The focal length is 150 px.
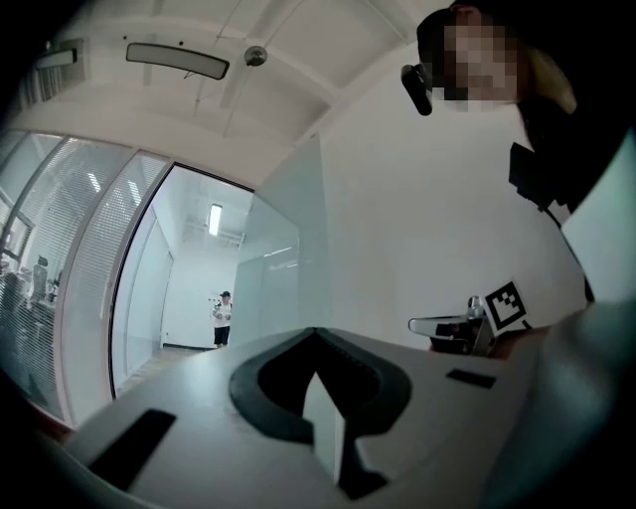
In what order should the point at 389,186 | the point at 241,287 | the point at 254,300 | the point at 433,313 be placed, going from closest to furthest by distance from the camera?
the point at 433,313 → the point at 389,186 → the point at 254,300 → the point at 241,287

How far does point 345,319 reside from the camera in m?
0.52

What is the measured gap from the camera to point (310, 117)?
1.81 m

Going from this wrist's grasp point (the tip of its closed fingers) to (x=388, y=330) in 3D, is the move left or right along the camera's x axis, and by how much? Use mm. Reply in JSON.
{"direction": "right", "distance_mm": 210}

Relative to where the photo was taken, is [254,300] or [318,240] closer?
[318,240]

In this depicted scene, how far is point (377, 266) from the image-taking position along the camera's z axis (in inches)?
19.44

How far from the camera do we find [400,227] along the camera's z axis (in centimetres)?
46.3

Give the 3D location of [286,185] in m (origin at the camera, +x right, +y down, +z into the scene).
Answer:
(-0.212, -0.483, 0.982)

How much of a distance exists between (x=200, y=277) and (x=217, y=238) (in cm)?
130.4

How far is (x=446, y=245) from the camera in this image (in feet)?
1.13

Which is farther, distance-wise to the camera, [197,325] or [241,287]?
[197,325]

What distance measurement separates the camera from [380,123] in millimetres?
649

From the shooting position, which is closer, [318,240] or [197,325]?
[318,240]

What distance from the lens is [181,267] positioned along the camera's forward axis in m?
3.24

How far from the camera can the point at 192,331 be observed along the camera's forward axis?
307.4 centimetres

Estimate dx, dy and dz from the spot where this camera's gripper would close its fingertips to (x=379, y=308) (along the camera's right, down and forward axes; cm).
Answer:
(19.2, 12.3, 33.7)

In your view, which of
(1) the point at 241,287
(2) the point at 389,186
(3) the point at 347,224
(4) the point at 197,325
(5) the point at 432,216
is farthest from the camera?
(4) the point at 197,325

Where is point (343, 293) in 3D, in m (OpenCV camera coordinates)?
(0.102, 0.154, 0.564)

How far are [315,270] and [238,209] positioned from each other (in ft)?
11.84

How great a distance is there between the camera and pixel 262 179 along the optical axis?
5.010ft

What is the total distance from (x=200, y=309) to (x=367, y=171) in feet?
15.70

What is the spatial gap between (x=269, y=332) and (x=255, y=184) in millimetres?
1431

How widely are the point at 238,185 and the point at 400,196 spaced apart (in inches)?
58.06

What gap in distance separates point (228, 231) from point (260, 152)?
313.7 cm

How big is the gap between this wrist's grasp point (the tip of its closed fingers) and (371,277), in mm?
430

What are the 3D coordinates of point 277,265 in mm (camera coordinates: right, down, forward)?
(-206, 62, 770)

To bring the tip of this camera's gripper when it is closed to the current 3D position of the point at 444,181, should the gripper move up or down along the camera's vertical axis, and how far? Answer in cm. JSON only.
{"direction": "up", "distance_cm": 29.1}
